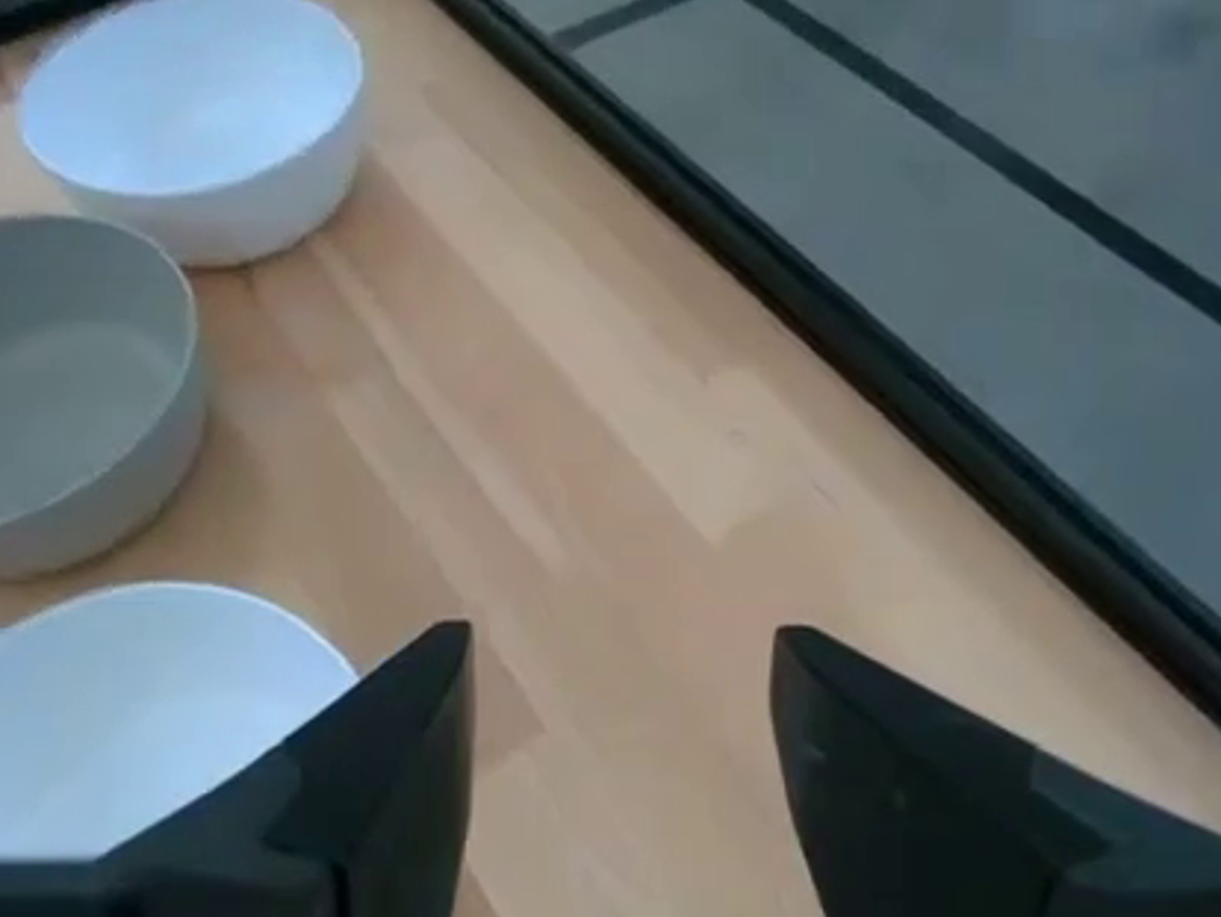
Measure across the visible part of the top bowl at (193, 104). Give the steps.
True span ≈ 15.1 cm
Edges: (22, 128), (358, 128)
Span in the image = 358 - 22 = 336 px
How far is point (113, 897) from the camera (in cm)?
3.6
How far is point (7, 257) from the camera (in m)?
0.402
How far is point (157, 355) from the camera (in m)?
0.414
